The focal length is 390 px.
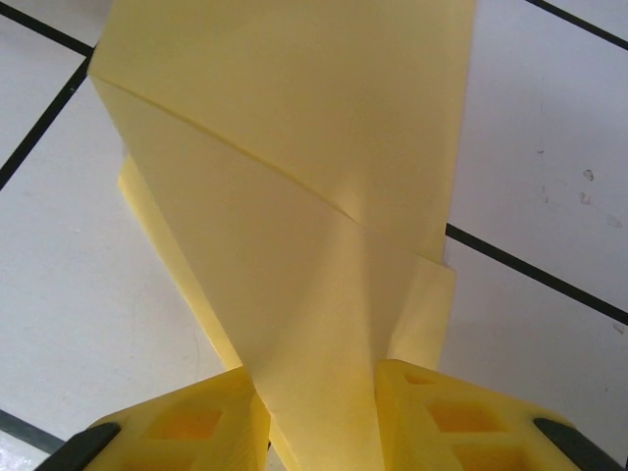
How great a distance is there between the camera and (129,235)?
0.11m

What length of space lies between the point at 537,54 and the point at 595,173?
4.8 cm

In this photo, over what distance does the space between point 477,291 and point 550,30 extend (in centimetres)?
10.5

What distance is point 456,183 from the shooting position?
12.5 centimetres

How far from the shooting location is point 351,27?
13.1 centimetres

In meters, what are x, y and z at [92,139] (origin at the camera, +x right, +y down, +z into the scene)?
(-0.066, -0.030, 0.115)

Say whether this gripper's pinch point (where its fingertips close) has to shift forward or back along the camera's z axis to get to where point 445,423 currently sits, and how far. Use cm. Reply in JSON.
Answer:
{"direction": "back", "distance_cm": 2.1}

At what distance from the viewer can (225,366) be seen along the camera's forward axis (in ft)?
0.34

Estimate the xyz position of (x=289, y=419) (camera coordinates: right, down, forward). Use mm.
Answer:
(-6, 47, 102)

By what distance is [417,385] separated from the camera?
7.7cm

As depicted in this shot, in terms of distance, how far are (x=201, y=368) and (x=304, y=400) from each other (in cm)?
2.9

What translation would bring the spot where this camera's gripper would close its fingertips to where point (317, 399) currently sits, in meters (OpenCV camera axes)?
(-0.001, 0.008, 0.010)

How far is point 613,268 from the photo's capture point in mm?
124

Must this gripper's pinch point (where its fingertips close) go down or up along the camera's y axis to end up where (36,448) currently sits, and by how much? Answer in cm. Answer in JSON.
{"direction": "down", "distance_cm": 1.8}

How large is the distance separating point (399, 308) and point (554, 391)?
0.05 meters

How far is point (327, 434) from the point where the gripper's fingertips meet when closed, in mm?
19

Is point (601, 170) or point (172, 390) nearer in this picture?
point (172, 390)

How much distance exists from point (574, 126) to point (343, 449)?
0.13 metres

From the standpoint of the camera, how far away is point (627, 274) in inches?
4.90

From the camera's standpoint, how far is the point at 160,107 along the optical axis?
118 mm

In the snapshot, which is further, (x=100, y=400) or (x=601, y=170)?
(x=601, y=170)

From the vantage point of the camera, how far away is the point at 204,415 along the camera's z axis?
0.07 meters

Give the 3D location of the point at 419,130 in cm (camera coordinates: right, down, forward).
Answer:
(3.4, -3.6, 12.6)

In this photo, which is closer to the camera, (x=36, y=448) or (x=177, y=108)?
(x=36, y=448)

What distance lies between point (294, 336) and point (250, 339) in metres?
0.01
